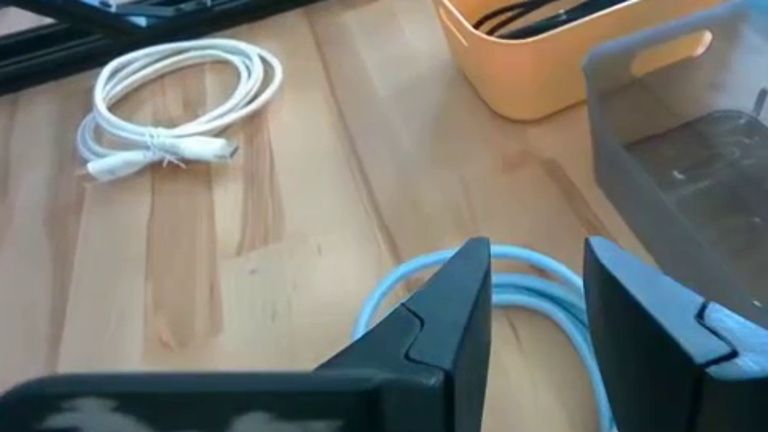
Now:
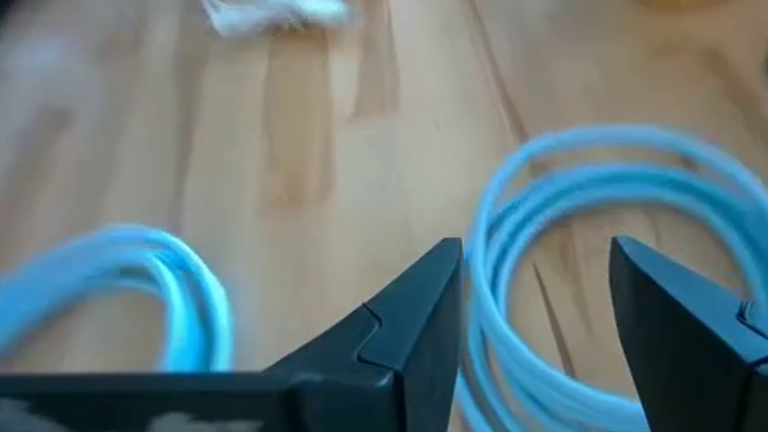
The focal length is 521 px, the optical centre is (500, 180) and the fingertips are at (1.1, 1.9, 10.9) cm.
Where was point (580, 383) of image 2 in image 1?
out of view
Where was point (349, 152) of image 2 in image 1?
[235, 287]
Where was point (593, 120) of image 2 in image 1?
[458, 235]
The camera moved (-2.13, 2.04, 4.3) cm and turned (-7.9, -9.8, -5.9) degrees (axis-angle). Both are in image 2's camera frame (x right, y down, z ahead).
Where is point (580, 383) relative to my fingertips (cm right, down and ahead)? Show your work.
Same point in image 1: out of view, so can't triangulate
Depth by eye ≈ 17.9 cm
Right of the camera = (x - centre x) × depth / focal length = (580 - 500) × 17.9 / 521 = 2.7 cm
Down from the camera = (y - centre y) × depth / focal length = (383 - 180) × 17.9 / 521 = 7.0 cm
Offset = (right, down, depth) - fingertips = (2.7, 7.0, 17.9) - (1.1, 1.9, 10.9) = (1.6, 5.1, 7.0) cm
Between the fingers? no
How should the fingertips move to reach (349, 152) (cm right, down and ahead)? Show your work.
Same point in image 1: (235, 287)
Lens distortion: small
Corrected for the turn = (235, 287) rotated by (7.9, 9.8, 5.9) degrees = (337, 188)
Parallax in y = 188 - 152 = 36 px
Pixels from centre = 188 - 180 = 8 px
Depth = (focal length × move down - pixels from centre × move ahead) / parallax = (521 × 2.04 - 8 × 4.3) / 36 = (1062.84 - 34.4) / 36 = 1028.44 / 36 = 28.6 cm
Right of the camera = (x - centre x) × depth / focal length = (349 - 500) × 28.6 / 521 = -8.3 cm
Down from the camera = (y - centre y) × depth / focal length = (152 - 180) × 28.6 / 521 = -1.5 cm
Offset = (right, down, depth) - fingertips = (-8.3, -1.5, 28.6) - (1.1, 1.9, 10.9) = (-9.4, -3.4, 17.7) cm
Between the fingers? no
